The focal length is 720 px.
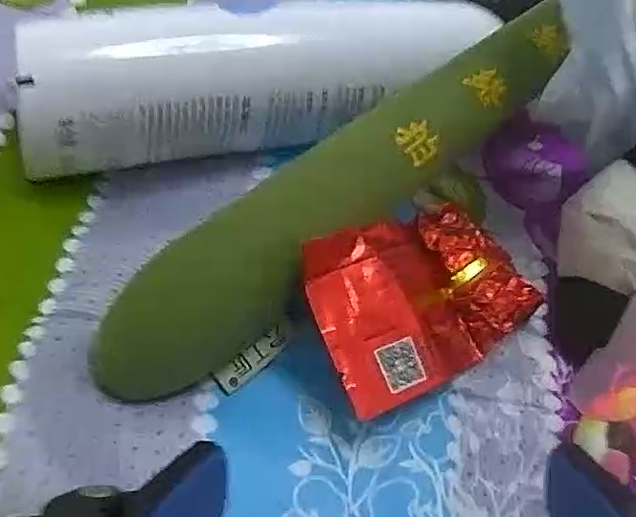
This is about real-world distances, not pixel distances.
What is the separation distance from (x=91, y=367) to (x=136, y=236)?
5.6cm

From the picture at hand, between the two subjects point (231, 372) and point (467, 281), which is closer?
point (231, 372)

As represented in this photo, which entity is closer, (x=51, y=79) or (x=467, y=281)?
(x=51, y=79)

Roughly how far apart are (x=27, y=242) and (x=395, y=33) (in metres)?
0.157

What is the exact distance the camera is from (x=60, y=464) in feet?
0.585

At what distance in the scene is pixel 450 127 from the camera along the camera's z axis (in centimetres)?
23.9

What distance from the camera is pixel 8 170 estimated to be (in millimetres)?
247

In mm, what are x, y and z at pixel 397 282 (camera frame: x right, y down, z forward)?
(26, 8, 229)

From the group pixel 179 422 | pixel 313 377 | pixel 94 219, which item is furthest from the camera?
pixel 94 219

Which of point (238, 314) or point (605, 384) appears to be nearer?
point (238, 314)

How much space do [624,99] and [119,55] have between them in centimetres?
17.7

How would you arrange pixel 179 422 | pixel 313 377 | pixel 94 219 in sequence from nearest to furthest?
pixel 179 422, pixel 313 377, pixel 94 219

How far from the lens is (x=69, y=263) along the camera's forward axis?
23.2 centimetres

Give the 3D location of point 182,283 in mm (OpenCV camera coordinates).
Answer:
(-40, 7, 207)

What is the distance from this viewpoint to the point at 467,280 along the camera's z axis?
0.802ft

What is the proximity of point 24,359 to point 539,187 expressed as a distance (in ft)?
0.747

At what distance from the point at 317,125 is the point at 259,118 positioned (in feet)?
0.082

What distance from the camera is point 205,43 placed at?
244 millimetres

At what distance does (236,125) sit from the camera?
25.7 centimetres

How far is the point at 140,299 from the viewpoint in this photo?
0.675 feet

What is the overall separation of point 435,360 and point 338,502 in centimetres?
5.5

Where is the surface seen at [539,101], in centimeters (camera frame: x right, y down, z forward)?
(8.1, -5.9, 25.4)

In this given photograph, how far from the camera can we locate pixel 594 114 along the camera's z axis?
23.7 cm
